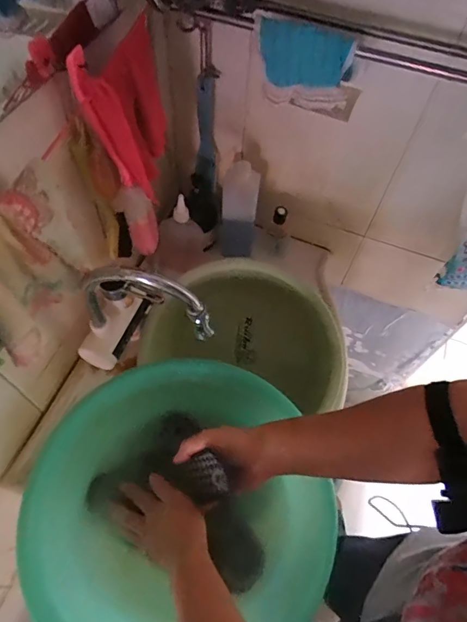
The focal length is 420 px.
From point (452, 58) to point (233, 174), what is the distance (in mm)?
331

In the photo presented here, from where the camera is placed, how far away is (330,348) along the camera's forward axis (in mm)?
766

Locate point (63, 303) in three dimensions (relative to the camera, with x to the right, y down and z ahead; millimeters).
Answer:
(-249, -11, 608)

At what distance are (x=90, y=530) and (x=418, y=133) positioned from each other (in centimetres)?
65.7

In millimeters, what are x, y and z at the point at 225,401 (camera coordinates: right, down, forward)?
(-11, 127, 583)

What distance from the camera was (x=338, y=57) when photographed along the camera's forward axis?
0.457 meters

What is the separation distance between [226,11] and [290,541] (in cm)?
61.3

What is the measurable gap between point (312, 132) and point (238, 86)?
131mm

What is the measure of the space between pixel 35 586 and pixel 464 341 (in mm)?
1717

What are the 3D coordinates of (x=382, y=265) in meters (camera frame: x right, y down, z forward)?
(0.292, -0.089, 0.815)

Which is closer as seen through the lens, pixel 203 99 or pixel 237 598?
pixel 237 598

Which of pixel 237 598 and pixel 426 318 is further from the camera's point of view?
pixel 426 318

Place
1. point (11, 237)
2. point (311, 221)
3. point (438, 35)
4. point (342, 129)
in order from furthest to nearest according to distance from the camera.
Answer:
point (311, 221) → point (342, 129) → point (438, 35) → point (11, 237)

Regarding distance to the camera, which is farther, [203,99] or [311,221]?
[311,221]

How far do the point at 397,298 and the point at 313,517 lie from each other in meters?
0.521

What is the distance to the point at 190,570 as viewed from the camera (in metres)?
0.419

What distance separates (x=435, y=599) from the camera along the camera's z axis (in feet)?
1.156

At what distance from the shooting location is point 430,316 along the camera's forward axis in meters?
0.887

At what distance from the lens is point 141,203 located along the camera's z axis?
57.3 centimetres

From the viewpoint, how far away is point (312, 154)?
2.206ft

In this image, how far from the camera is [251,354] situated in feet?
2.604

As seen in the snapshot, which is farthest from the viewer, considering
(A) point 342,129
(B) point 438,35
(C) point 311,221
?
(C) point 311,221

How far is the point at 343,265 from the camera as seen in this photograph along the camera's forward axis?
0.848 meters
